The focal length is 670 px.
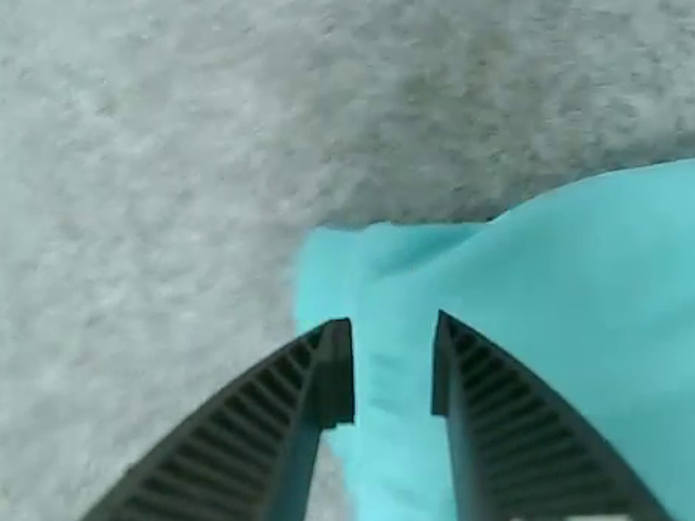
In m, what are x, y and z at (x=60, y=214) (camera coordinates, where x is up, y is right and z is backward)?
(0.015, -0.094, -0.227)

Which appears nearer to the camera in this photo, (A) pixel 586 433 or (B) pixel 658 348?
(A) pixel 586 433

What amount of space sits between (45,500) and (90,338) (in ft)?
0.182

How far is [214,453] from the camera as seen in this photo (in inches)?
3.77

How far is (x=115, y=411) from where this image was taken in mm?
223

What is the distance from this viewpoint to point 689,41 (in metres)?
0.176

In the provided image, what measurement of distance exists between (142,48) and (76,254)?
0.070 metres

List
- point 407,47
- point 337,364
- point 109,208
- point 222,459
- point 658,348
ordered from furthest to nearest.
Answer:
1. point 109,208
2. point 407,47
3. point 658,348
4. point 337,364
5. point 222,459

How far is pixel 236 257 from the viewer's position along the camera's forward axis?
0.211 meters

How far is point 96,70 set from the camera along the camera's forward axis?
0.223 meters

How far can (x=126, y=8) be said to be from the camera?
219mm

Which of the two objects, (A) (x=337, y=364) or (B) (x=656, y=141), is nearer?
(A) (x=337, y=364)

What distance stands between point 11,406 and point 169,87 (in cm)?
11.7

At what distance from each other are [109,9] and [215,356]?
0.384ft

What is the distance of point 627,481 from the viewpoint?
8.6cm

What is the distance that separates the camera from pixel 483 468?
0.091 metres

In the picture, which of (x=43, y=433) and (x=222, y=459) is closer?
(x=222, y=459)

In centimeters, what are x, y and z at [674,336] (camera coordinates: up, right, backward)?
(-1.9, 8.4, -16.9)

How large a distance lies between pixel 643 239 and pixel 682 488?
64 millimetres

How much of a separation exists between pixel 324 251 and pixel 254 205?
30 mm

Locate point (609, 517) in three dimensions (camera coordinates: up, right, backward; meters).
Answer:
(-0.030, 0.031, -0.080)

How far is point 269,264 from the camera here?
8.22 inches

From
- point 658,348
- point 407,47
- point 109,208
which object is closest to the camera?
point 658,348
